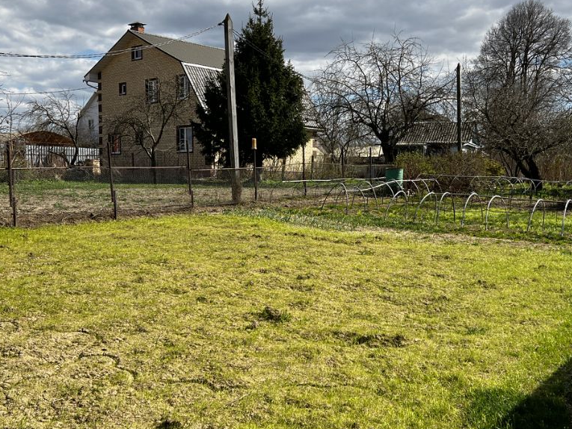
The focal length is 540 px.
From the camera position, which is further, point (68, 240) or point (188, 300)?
point (68, 240)

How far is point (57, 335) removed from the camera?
187 inches

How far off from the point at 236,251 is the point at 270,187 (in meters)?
10.4

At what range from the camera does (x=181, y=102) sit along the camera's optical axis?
103ft

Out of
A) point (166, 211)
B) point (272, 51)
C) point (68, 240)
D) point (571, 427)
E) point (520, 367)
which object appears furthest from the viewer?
point (272, 51)

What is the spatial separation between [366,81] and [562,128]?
9930 millimetres

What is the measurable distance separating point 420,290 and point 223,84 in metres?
20.2

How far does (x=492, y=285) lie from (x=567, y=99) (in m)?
13.1

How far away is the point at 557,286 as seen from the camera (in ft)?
21.8

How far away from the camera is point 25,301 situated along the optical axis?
5767 mm

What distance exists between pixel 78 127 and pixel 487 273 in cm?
3792

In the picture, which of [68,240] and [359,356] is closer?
[359,356]

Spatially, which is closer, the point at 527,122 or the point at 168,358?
the point at 168,358

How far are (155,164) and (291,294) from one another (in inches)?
1092

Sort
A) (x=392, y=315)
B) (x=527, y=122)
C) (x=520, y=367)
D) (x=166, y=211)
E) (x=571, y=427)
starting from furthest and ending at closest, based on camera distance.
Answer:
(x=527, y=122), (x=166, y=211), (x=392, y=315), (x=520, y=367), (x=571, y=427)

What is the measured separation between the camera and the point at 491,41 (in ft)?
126

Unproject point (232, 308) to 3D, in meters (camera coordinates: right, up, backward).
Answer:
(-0.56, -0.98, -5.66)

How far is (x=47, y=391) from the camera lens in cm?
367

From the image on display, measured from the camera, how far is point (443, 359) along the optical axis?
13.8 feet

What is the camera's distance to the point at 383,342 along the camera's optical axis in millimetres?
4654

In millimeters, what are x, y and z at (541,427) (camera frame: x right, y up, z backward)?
(1527, -1275, -3089)

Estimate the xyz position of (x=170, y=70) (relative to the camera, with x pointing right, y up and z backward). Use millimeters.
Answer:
(-6737, 8390, -32717)

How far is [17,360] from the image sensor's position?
4164 mm
